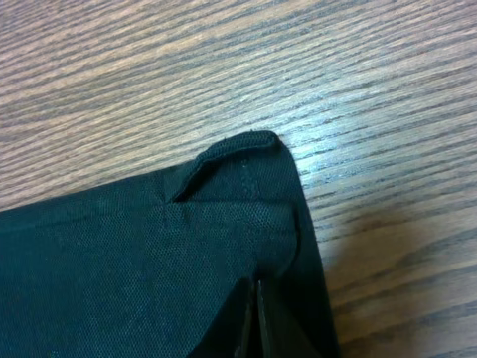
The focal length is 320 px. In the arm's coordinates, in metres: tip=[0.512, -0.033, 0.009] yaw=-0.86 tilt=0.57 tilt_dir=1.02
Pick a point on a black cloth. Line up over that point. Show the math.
Black cloth: at (94, 272)
Where the gripper would land: (262, 285)
Offset right in the image ≈ -0.065 m
Offset up in the image ≈ 0.002 m
Image right, in the arm's axes = (cos(yaw), sin(yaw)) = (cos(-0.86), sin(-0.86)) = (0.652, -0.758)
Image up, in the arm's axes = (-sin(yaw), cos(yaw)) = (0.758, 0.652)
Move = offset right × image right + offset up × image up = -0.065 × (0.652, -0.758) + 0.002 × (0.758, 0.652) = (-0.041, 0.051) m
Goal = tip + move = (0.512, -0.033) + (-0.041, 0.051) = (0.471, 0.018) m
Distance to move = √((-0.041)² + 0.051²) = 0.065 m
Lined up already (within 0.02 m)? 0.065 ≥ 0.02, so no
